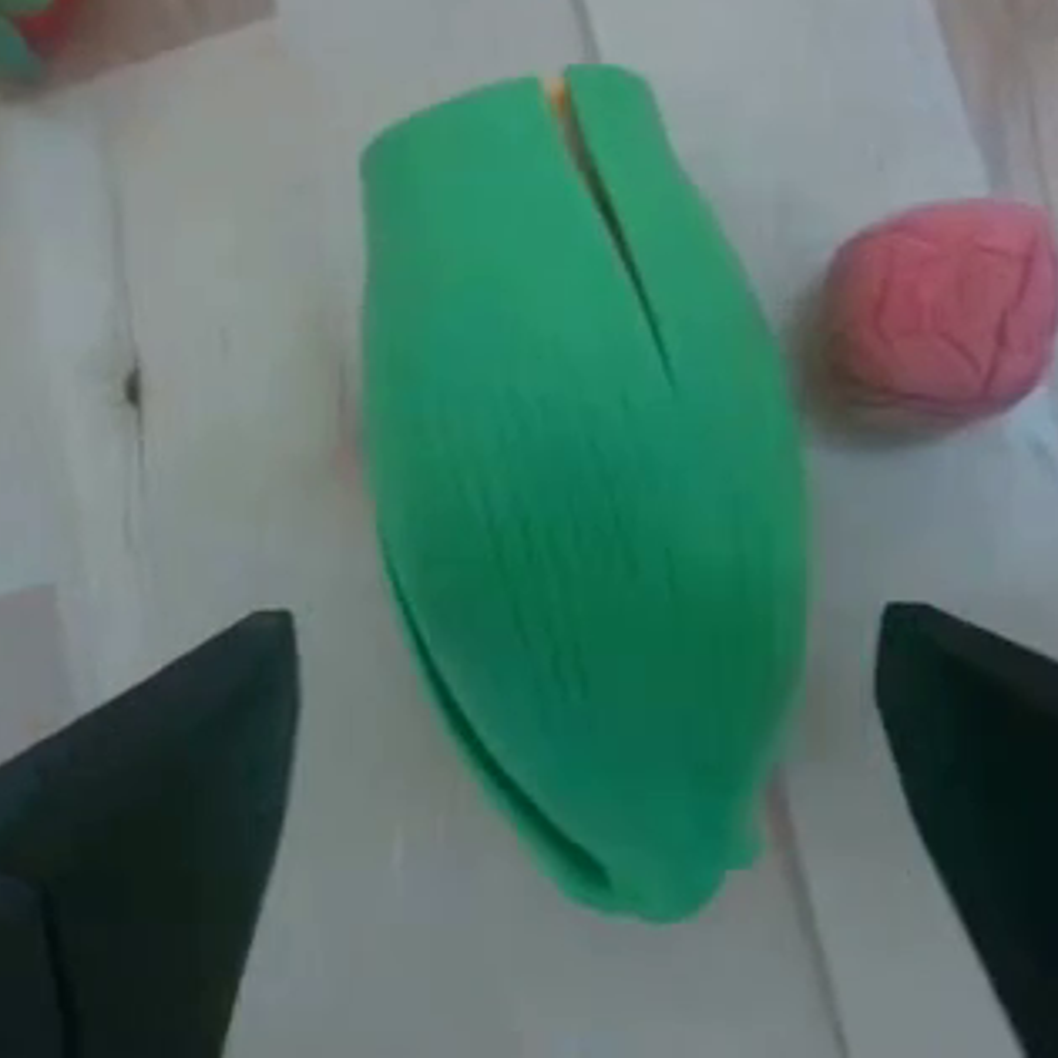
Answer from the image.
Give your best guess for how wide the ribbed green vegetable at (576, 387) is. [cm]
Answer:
Approximately 4.3 cm.
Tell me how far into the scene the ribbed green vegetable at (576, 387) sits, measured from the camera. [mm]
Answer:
Approximately 104 mm.
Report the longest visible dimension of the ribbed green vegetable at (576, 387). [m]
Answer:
Approximately 0.090 m.
